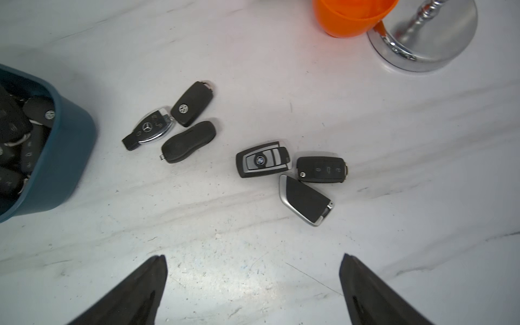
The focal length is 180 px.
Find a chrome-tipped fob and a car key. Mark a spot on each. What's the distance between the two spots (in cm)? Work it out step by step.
Chrome-tipped fob: at (154, 125), depth ≈ 25.9 cm
Car key: at (185, 142), depth ≈ 24.9 cm
Offset in the image plane ≈ 5.3 cm
Depth offset = 25.9 - 24.9 = 1.0 cm
Straight-line distance = √(offset in the image plane² + depth offset²) = √(5.3² + 1.0²) = 5.4 cm
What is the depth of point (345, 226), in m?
0.25
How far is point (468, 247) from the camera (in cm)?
23.9
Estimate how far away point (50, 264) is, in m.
0.24
